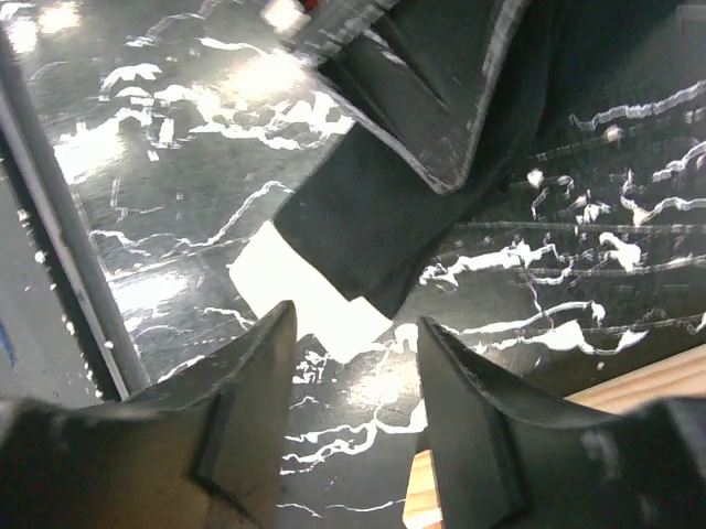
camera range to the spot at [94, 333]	29 centimetres
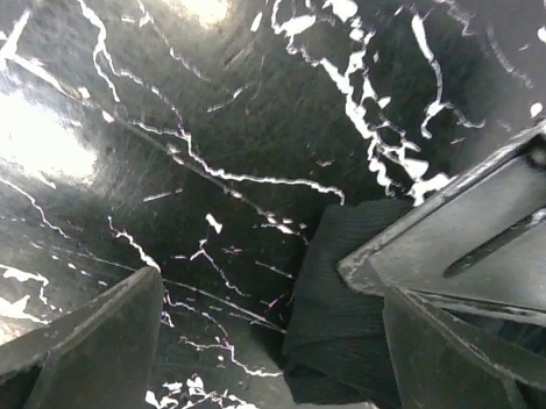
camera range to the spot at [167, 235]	17 centimetres
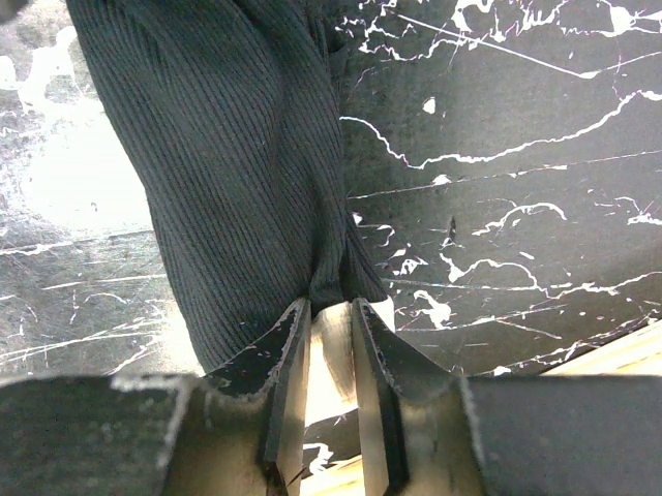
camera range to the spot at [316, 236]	13 centimetres
